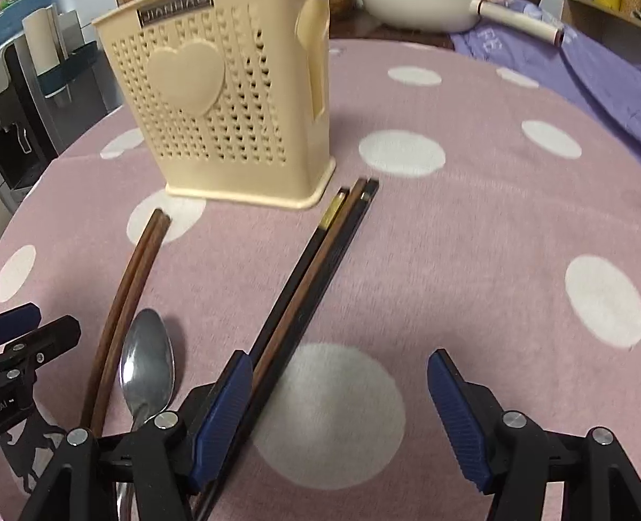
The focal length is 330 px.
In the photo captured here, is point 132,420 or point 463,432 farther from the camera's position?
point 132,420

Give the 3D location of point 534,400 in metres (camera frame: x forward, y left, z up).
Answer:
(0.123, -0.102, -0.067)

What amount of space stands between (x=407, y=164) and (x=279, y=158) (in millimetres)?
105

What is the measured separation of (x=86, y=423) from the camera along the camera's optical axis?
130 millimetres

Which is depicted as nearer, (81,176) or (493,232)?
(493,232)

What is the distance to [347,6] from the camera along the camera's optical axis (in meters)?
0.624

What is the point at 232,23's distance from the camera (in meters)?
0.123

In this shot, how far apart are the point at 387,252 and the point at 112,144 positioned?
0.369 m

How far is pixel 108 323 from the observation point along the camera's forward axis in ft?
0.550

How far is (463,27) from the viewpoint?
1.708 ft

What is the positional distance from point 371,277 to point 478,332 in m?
0.065

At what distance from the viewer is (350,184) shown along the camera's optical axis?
9.08 inches

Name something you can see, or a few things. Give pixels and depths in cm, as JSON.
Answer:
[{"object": "holder", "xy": [227, 99], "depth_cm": 16.4}, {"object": "dark chopsticks", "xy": [316, 265], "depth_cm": 18.1}]

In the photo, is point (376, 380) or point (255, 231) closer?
point (376, 380)

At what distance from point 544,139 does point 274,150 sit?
0.273 metres

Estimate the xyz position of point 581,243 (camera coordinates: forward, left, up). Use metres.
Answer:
(0.178, -0.183, 0.013)

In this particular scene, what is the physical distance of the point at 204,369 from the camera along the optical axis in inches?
6.00

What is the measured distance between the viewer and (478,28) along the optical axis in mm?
510
